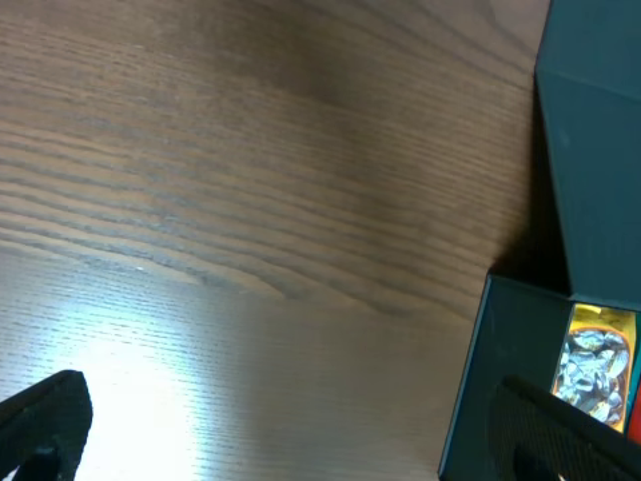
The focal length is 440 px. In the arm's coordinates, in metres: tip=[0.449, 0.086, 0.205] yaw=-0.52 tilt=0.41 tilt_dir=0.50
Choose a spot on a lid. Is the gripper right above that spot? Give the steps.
Lid: pixel (624, 48)
Where the gripper would land: (214, 257)
Error right in the image: about 0.329 m
Error up in the image: about 0.166 m
Image right, in the arm's axes = (cos(yaw), sin(yaw)) = (cos(-0.52), sin(-0.52)) = (0.868, -0.497)
Image up, in the arm's axes = (-sin(yaw), cos(yaw)) = (0.497, 0.868)
Move = error right * image right + error up * image up = 0.329 * (0.868, -0.497) + 0.166 * (0.497, 0.868) = (0.368, -0.019) m
New position = tip + move = (0.449, 0.086) + (0.368, -0.019) = (0.817, 0.067) m
Distance to move = sqrt(0.368^2 + (-0.019)^2) = 0.368 m
Lined up (within 0.02 m)? 0.368 >= 0.02, so no
